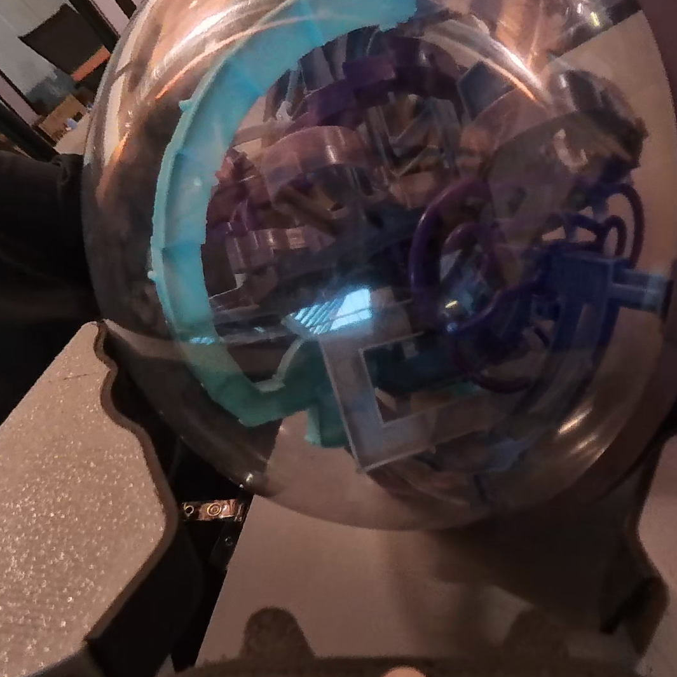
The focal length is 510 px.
distance from camera to the spot at 75,445?
~9.0 cm
Compute the norm of the vector from the spot at 201,85 to the maze ball @ 386,187.
~3.9 cm
Find the distance between the spot at 668,168 and the teal curved track @ 189,200.
~8.1 cm
How far off is the spot at 394,575 from whoever took this picture?
~17.4 cm
